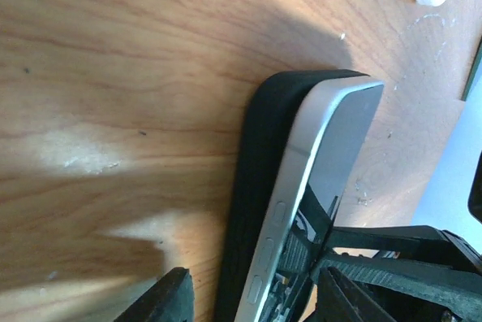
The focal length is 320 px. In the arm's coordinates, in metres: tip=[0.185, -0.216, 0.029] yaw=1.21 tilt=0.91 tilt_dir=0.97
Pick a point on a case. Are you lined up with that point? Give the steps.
Case: pixel (257, 177)
Spot straight below the gripper: (251, 284)
Error right in the picture: about 0.014 m
Error up in the picture: about 0.028 m
Picture right, in the arm's axes = (cos(yaw), sin(yaw)) = (cos(1.21), sin(1.21)) = (0.353, 0.936)
Picture up, in the arm's axes = (-sin(yaw), cos(yaw)) = (-0.936, 0.353)
Move = error right * picture right + error up * picture up = 0.014 * (0.353, 0.936) + 0.028 * (-0.936, 0.353) = (-0.021, 0.023) m
New position = tip + move = (0.185, -0.216) + (-0.021, 0.023) = (0.164, -0.193) m
Length of the move = sqrt((-0.021)^2 + 0.023^2) = 0.031 m
Lined up (within 0.02 m)? 0.031 >= 0.02, so no
